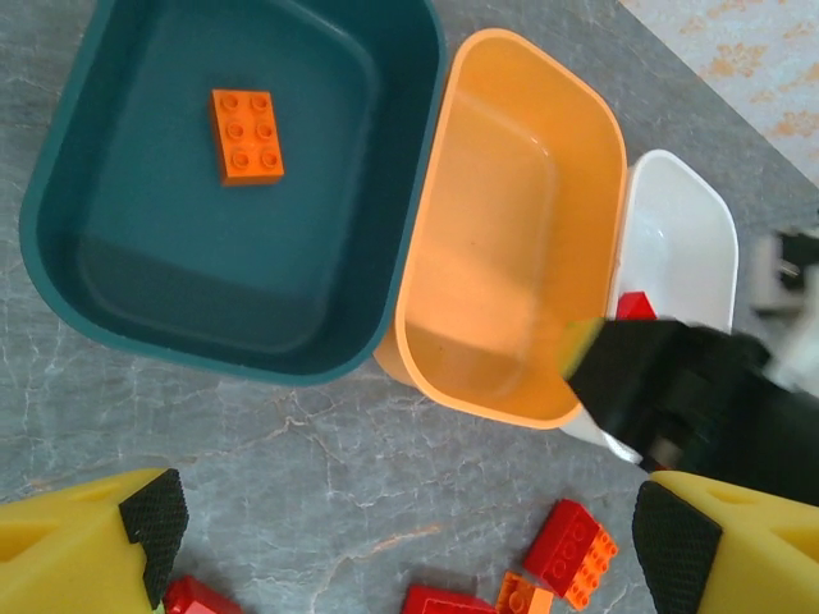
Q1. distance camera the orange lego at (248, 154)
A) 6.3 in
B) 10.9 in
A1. B)

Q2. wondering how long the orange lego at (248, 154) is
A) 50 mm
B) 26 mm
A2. A)

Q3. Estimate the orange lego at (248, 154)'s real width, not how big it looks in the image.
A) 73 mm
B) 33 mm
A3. B)

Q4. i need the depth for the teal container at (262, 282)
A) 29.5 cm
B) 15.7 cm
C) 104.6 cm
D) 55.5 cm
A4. A)

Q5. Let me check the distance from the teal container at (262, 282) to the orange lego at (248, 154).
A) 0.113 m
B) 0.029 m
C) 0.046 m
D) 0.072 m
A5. D)

